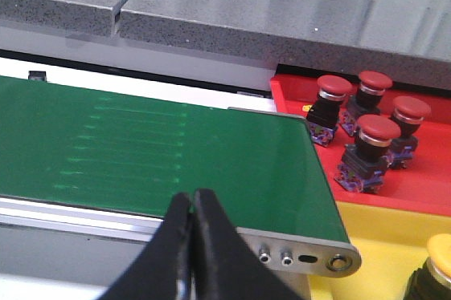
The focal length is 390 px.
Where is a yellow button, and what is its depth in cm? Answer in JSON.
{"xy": [439, 244], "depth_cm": 25.2}
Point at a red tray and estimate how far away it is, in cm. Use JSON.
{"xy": [420, 188], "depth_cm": 41.7}
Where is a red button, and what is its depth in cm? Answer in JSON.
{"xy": [376, 127], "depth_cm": 36.1}
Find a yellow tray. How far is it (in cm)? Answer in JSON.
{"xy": [391, 237], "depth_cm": 34.2}
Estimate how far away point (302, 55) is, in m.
0.513
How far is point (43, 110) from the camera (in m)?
0.329
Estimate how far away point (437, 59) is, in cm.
50.4
